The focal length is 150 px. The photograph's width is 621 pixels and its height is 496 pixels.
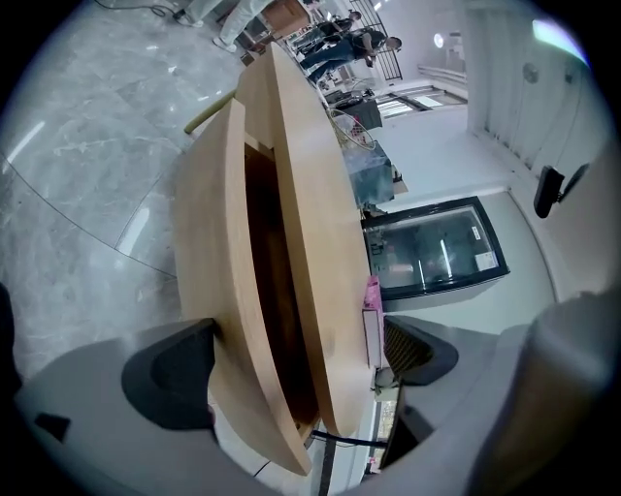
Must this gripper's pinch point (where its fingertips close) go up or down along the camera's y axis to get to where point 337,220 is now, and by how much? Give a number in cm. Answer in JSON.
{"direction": "up", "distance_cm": 9.0}

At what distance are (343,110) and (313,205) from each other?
2.691 meters

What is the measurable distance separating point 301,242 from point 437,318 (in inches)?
62.92

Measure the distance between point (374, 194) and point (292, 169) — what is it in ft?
5.277

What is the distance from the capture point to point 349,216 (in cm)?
33.9

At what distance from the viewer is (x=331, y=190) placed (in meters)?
0.222

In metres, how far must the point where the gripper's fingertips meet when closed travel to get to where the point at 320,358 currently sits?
0.039

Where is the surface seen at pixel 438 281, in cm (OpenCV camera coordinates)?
(50.2, 14.2, 44.6)

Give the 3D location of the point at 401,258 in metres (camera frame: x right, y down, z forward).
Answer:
(0.410, 0.059, 0.579)

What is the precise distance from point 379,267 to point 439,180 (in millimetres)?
1669

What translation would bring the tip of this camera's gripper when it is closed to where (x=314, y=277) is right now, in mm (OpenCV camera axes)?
(-3, -28, 1)

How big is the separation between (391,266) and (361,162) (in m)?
1.160

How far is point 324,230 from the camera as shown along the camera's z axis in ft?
0.499

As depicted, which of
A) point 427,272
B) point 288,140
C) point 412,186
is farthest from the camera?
point 412,186

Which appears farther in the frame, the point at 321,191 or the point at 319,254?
the point at 321,191

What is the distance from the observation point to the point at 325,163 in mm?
231

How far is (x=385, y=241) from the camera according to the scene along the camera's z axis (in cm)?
63.8

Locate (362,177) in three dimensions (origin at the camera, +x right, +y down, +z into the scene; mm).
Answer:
(528, -655, 1301)

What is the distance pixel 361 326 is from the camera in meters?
0.242

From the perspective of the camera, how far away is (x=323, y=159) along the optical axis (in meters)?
0.225

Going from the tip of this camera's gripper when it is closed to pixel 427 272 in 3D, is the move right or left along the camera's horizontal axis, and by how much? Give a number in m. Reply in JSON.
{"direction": "right", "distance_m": 0.471}

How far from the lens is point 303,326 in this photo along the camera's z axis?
10.3cm

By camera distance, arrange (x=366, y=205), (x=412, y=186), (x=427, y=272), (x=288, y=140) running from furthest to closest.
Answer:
(x=412, y=186) → (x=366, y=205) → (x=427, y=272) → (x=288, y=140)

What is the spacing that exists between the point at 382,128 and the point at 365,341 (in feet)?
11.638

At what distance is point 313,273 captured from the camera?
11.0 cm

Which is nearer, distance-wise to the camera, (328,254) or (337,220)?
(328,254)

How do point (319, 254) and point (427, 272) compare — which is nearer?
point (319, 254)
